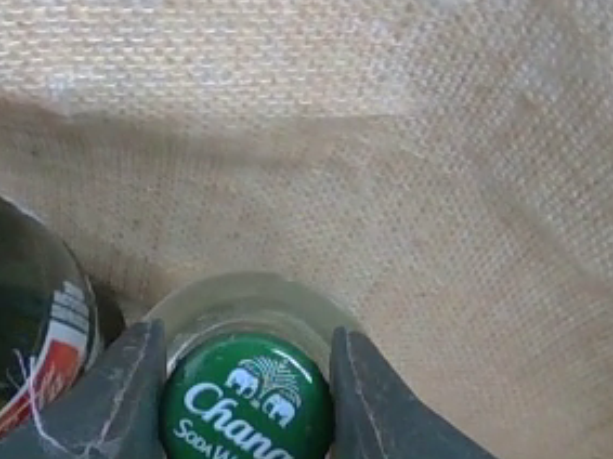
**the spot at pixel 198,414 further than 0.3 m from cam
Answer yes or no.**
no

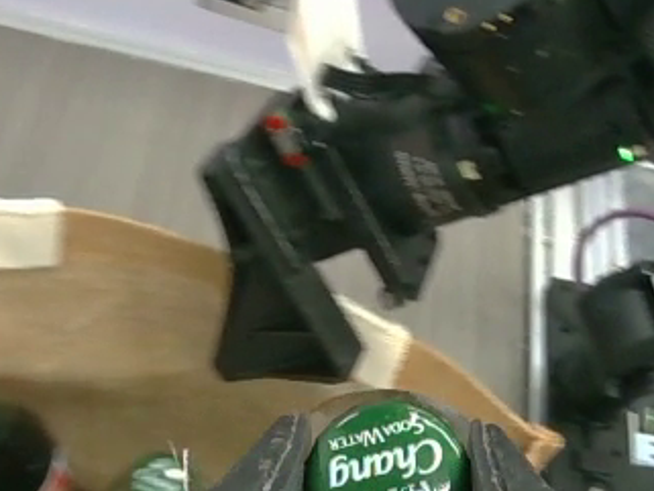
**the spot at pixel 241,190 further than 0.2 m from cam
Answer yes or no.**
yes

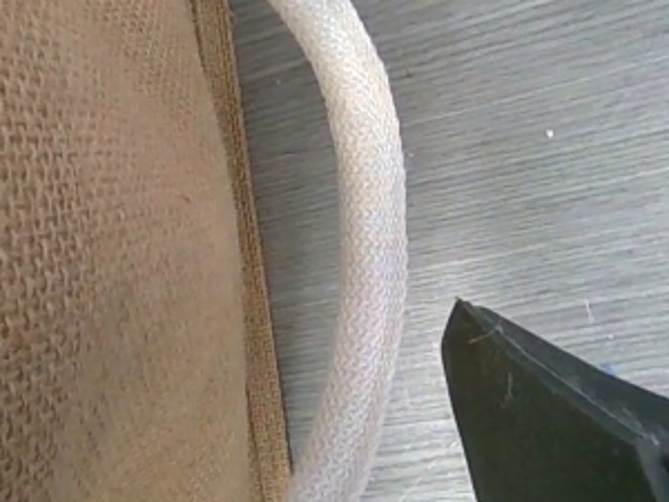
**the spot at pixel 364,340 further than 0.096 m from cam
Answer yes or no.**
yes

